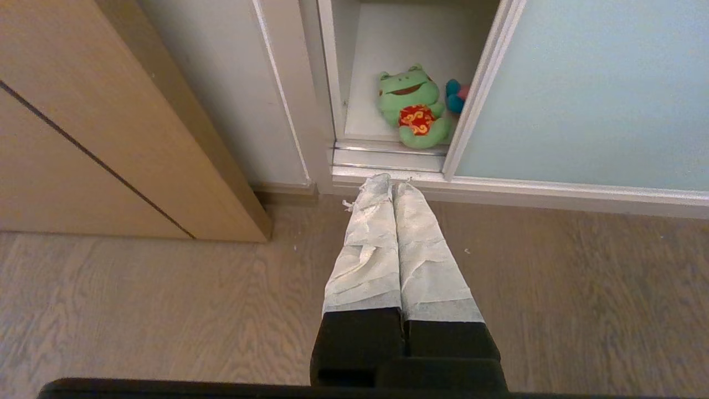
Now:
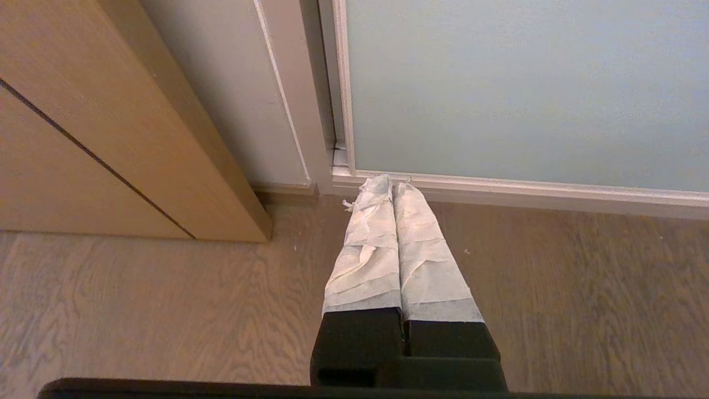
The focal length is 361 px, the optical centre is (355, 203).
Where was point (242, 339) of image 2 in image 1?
[242, 339]
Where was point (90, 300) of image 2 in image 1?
[90, 300]
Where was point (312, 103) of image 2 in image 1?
[311, 103]
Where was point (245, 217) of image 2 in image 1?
[245, 217]
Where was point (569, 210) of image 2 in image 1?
[569, 209]
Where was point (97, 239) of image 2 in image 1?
[97, 239]
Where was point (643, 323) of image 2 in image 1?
[644, 323]
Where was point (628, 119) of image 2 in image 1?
[629, 119]
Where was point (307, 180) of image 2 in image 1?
[306, 180]
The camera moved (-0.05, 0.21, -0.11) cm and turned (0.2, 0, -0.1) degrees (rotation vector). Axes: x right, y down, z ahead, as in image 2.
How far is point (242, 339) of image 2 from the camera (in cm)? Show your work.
Match in image 1: (242, 339)
Lens distortion: small
Without the rotation = (242, 339) rotated by (-0.2, 0, 0.1) degrees = (242, 340)
Parallax in y = 340 - 339 = 1 px, too small to triangulate
Estimated depth ≈ 68.4 cm
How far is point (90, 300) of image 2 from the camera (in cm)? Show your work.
Match in image 1: (90, 300)
Lens distortion: small
Without the rotation = (90, 300) rotated by (-0.2, 0, 0.1) degrees = (90, 301)
Parallax in y = 301 - 300 = 1 px, too small to triangulate
Estimated depth ≈ 71.7 cm
